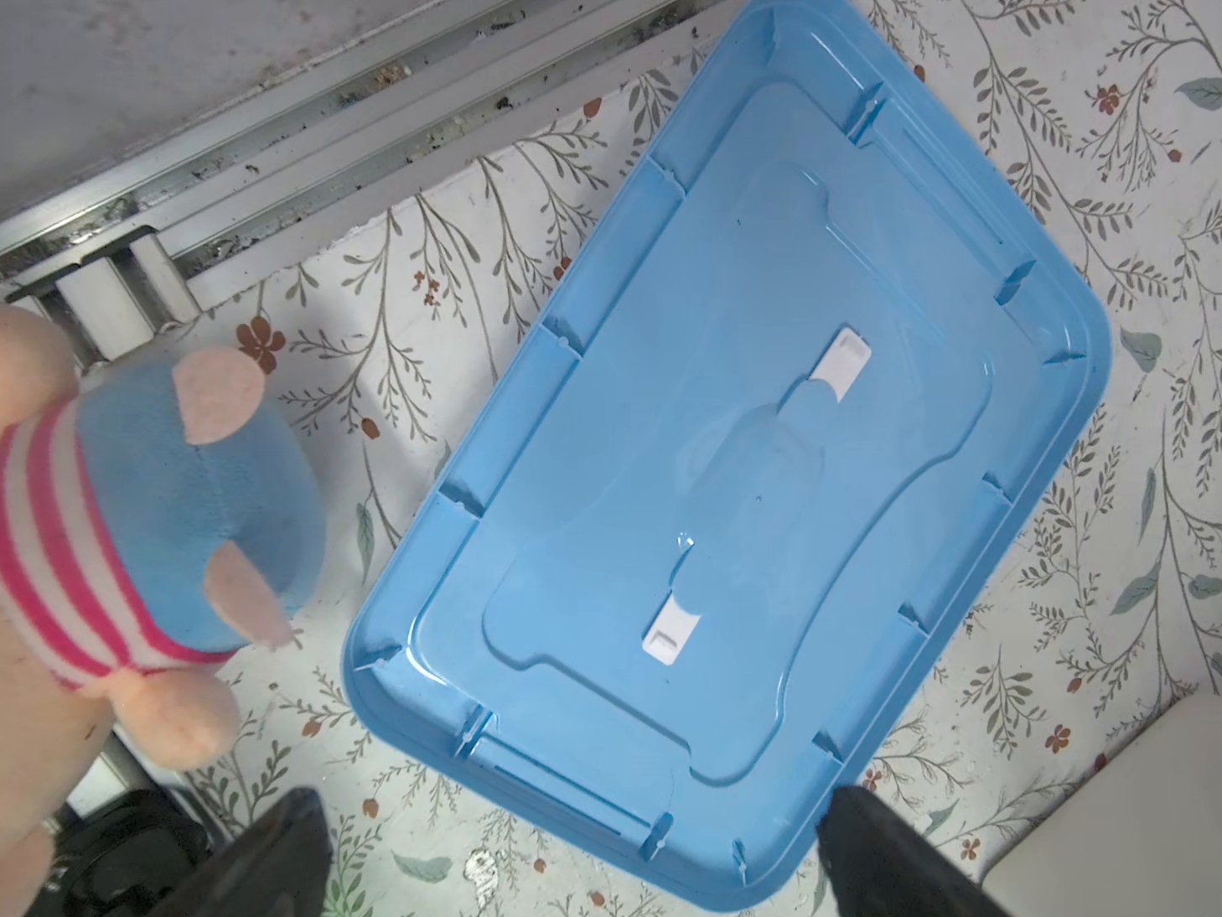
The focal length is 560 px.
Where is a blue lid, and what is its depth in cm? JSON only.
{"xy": [706, 542], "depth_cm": 25.6}
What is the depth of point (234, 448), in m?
0.161
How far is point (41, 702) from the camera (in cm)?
15.3
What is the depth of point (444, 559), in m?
0.236
